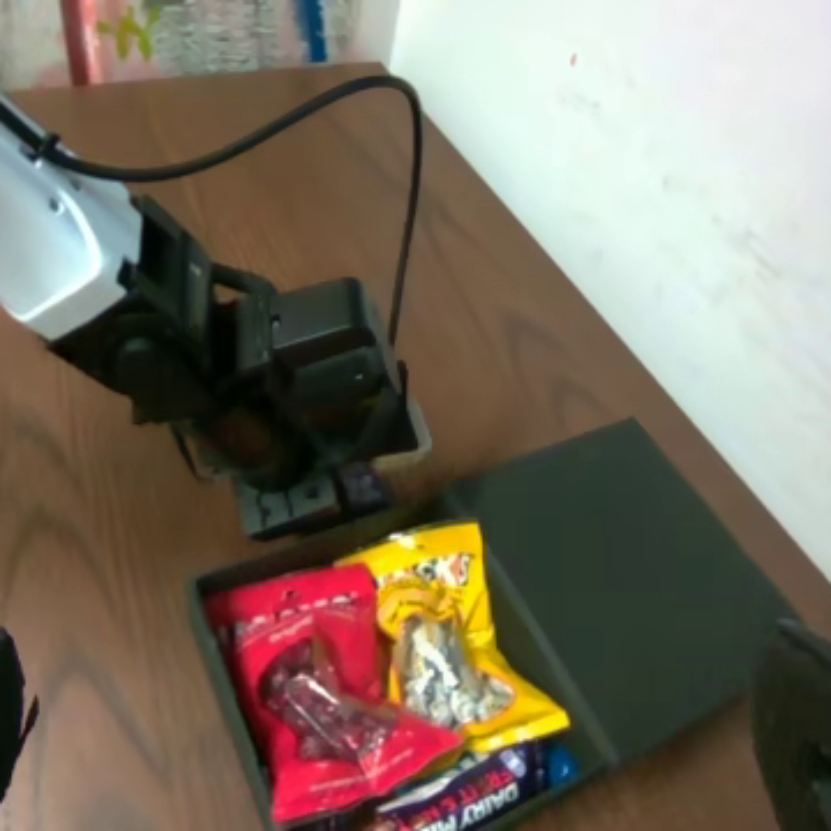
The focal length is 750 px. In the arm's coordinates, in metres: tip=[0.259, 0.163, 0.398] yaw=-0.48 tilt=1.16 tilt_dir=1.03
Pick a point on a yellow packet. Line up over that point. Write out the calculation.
Yellow packet: pixel (455, 682)
Spot straight below the gripper: below the image
Offset right in the image ≈ 0.099 m
Offset up in the image ≈ 0.139 m
Image right, in the arm's axes = (cos(yaw), sin(yaw)) = (cos(-0.48), sin(-0.48)) = (0.887, -0.462)
Image up, in the arm's axes = (-sin(yaw), cos(yaw)) = (0.462, 0.887)
Move = offset right × image right + offset up × image up = 0.099 × (0.887, -0.462) + 0.139 × (0.462, 0.887) = (0.152, 0.078) m
Goal = tip + move = (0.259, 0.163) + (0.152, 0.078) = (0.411, 0.241) m
Length of the move = √(0.152² + 0.078²) = 0.171 m
Lined up already (within 0.02 m)? 0.171 ≥ 0.02, so no
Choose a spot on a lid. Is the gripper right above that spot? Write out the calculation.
Lid: pixel (640, 587)
Spot straight below the gripper: below the image
Offset right in the image ≈ 0.222 m
Offset up in the image ≈ 0.202 m
Image right, in the arm's axes = (cos(yaw), sin(yaw)) = (cos(-0.48), sin(-0.48)) = (0.887, -0.462)
Image up, in the arm's axes = (-sin(yaw), cos(yaw)) = (0.462, 0.887)
Move = offset right × image right + offset up × image up = 0.222 × (0.887, -0.462) + 0.202 × (0.462, 0.887) = (0.290, 0.077) m
Goal = tip + move = (0.259, 0.163) + (0.290, 0.077) = (0.549, 0.240) m
Length of the move = √(0.290² + 0.077²) = 0.300 m
Lined up (within 0.02 m)? 0.300 ≥ 0.02, so no
